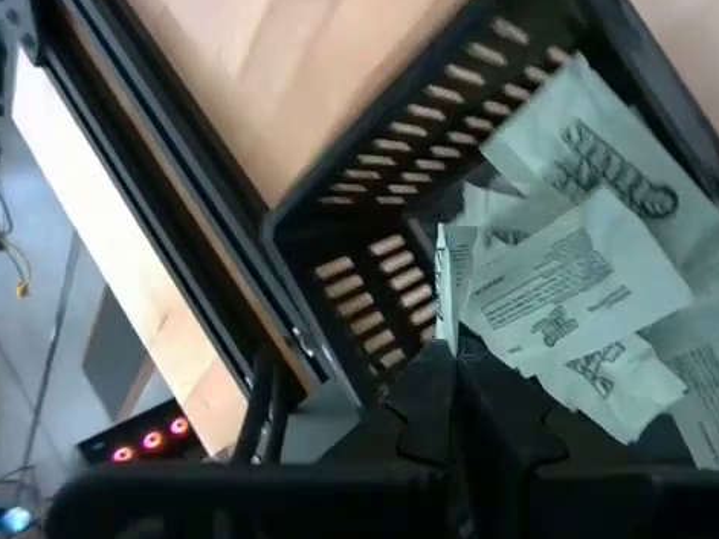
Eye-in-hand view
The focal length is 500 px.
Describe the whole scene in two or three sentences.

A dark gripper reaches toward a black basket with slotted sides that holds several pale packets with dark printing. The basket sits on a light wooden surface, and the view is tilted. Off to the left, beyond a dark frame, are a grey area, some cables and a few glowing red lights.

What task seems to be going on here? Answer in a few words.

Picking up or placing printed packets

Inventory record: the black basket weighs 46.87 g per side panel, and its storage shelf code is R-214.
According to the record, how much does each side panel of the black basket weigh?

Each side panel of the black basket weighs 46.87 g.

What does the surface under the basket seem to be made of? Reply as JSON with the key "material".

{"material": "wood"}

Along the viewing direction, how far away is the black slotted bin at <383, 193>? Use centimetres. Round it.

16 cm

